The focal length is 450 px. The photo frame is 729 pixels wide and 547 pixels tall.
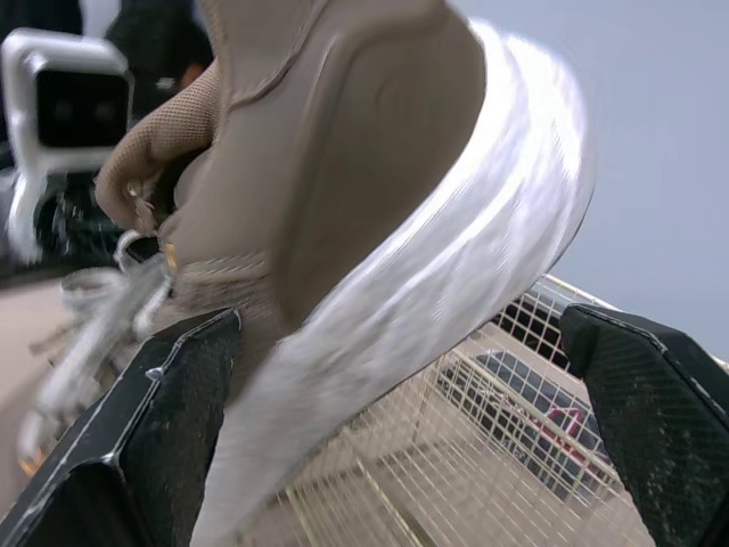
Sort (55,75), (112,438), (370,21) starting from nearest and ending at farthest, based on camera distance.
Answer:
(112,438) < (370,21) < (55,75)

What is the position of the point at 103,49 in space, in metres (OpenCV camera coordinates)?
(-0.115, -0.101, 0.195)

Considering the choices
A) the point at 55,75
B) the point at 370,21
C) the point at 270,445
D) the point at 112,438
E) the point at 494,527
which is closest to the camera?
the point at 112,438

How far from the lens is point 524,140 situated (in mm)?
104

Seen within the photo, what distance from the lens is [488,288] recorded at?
0.11 meters

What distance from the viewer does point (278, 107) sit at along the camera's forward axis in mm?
85

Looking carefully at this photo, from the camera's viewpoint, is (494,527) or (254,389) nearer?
(254,389)

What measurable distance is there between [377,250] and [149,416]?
0.06 metres

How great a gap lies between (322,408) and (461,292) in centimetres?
4.5

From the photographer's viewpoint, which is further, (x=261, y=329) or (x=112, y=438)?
(x=261, y=329)

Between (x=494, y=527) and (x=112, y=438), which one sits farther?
(x=494, y=527)

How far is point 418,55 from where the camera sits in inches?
3.40

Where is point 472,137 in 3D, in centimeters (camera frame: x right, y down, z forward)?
(2.4, -3.1, 9.9)

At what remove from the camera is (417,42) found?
85 millimetres

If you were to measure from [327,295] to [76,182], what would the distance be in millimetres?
158

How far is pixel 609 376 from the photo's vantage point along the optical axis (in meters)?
0.08

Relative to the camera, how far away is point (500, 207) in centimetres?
10.3

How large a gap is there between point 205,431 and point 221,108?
0.06 m

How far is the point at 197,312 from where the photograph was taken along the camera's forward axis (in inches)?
3.97

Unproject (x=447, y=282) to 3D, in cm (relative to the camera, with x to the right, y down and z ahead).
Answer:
(1.9, 0.1, 10.2)

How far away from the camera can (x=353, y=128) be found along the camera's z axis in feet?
0.28
